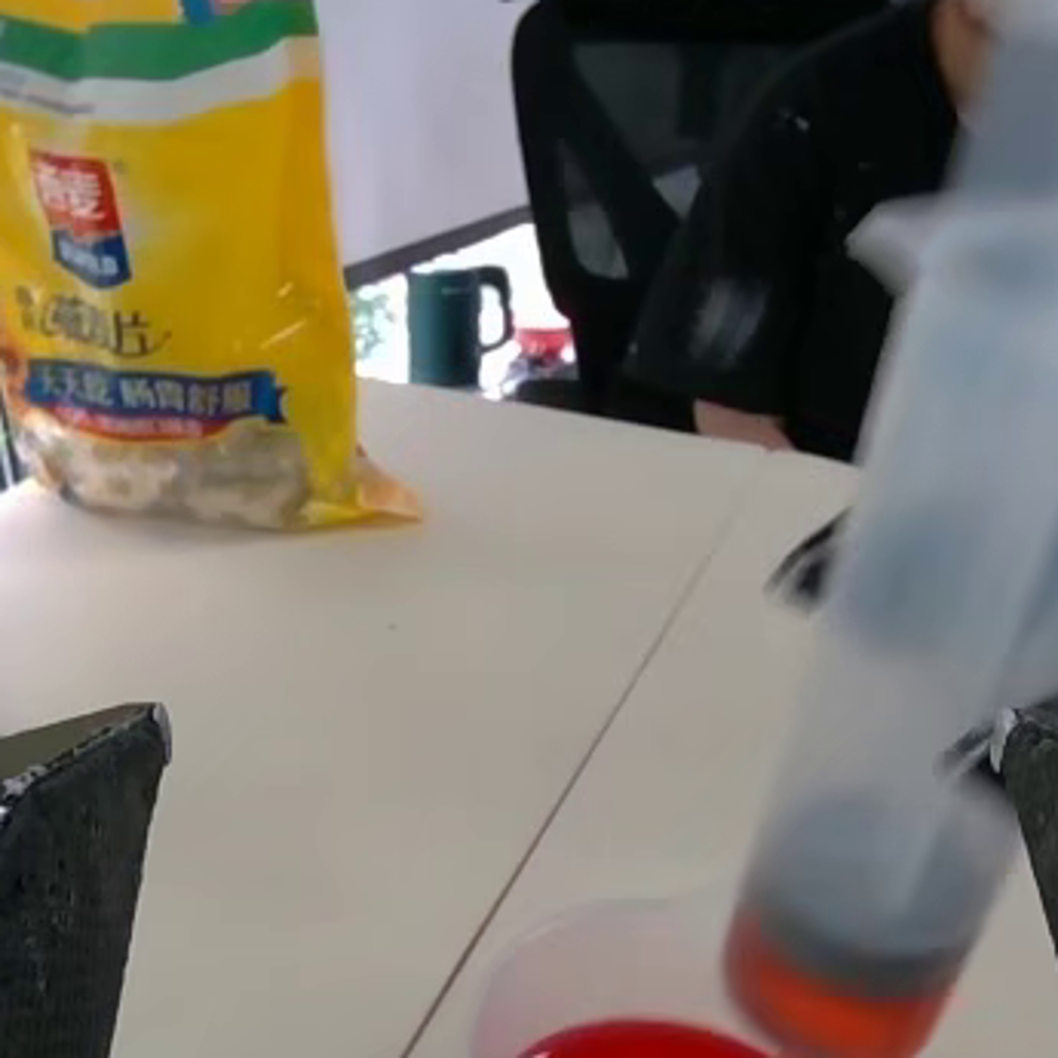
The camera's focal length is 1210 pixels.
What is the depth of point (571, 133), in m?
1.190
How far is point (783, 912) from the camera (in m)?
0.177
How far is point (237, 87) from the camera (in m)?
0.508
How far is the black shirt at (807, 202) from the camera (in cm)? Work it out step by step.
Real span ≈ 30.7 cm
Edge pixels: (740, 409), (867, 22)
Span in the image = sqrt((867 - 740)^2 + (409 - 22)^2) = 407 px
Depth = focal length * real span / span in the image = 1210 * 30.7 / 407 = 91.3 cm
